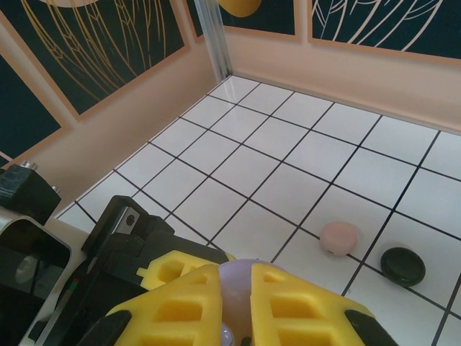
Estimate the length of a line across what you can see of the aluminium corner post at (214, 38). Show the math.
Physical size ~ 5.4 cm
Edges: (205, 41), (225, 35)
Size in pixels = sqrt((225 - 205)**2 + (41 - 35)**2) = 21 px
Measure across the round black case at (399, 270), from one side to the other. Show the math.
Physical size ~ 4.7 cm
Edges: (393, 282), (412, 251)
Size in pixels = sqrt((412 - 393)**2 + (282 - 251)**2) = 36 px
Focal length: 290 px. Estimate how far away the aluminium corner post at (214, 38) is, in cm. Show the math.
Distance from the camera = focal length * physical size / size in pixels = 290 * 5.4 / 21 = 74.6 cm
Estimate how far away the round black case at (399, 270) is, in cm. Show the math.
Distance from the camera = focal length * physical size / size in pixels = 290 * 4.7 / 36 = 37.9 cm
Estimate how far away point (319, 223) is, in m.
0.43
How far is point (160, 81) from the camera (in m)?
0.70
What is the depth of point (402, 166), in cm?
46.8
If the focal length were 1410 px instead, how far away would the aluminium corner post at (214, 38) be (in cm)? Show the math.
Distance from the camera = focal length * physical size / size in pixels = 1410 * 5.4 / 21 = 362.6 cm
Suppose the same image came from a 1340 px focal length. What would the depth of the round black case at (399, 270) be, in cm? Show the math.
Distance from the camera = focal length * physical size / size in pixels = 1340 * 4.7 / 36 = 174.9 cm
